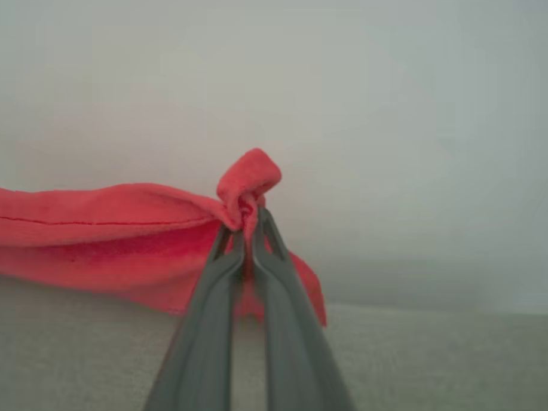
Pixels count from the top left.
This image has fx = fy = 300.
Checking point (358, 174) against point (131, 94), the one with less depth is point (131, 94).
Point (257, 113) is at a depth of 29 cm.
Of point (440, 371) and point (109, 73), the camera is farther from point (109, 73).
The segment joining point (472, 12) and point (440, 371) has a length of 27 cm.
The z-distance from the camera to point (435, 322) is 25 cm.
